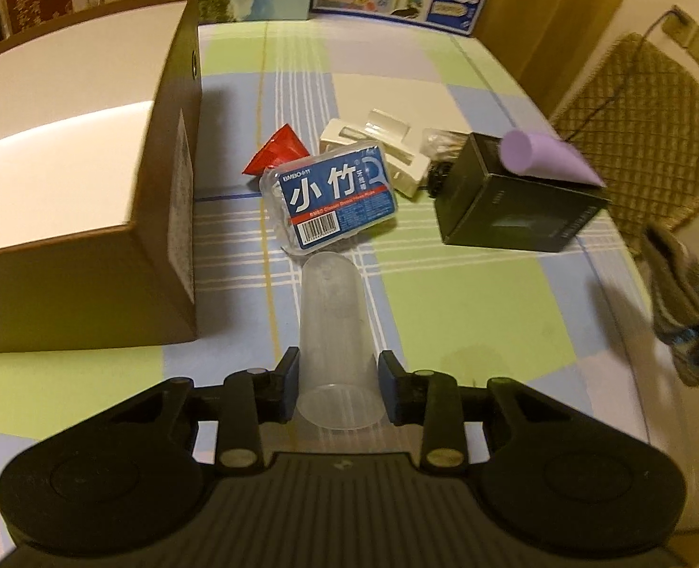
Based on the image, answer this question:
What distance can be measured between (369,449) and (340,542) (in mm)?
158

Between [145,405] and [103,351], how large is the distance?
14.2 cm

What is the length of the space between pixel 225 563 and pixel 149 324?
152 mm

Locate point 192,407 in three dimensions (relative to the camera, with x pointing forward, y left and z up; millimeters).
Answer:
(87, 43, -35)

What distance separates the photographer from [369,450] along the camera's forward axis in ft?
0.620

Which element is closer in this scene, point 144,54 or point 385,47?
point 144,54

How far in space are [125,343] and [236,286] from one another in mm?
81

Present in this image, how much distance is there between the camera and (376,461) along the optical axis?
0.061 meters

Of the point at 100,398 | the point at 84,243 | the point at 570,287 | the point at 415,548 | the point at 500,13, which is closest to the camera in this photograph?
the point at 415,548

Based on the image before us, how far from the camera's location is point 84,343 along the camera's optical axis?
0.166m

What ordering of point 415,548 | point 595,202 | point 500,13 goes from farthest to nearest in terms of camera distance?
point 500,13 > point 595,202 > point 415,548

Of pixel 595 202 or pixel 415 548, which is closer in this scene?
pixel 415 548

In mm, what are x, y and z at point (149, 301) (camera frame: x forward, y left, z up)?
(139, 88, -8)

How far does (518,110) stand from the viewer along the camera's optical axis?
0.394 metres

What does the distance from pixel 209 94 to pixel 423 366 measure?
0.316m

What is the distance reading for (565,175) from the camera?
7.89 inches

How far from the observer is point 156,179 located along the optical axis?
0.124 meters

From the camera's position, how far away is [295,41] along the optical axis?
0.370 metres

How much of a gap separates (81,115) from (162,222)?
26.8cm

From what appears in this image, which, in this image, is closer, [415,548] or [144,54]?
[415,548]

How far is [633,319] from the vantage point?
0.901 ft

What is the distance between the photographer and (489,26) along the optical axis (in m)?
0.559

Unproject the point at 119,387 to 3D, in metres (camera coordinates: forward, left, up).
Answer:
(0.172, 0.137, -0.063)
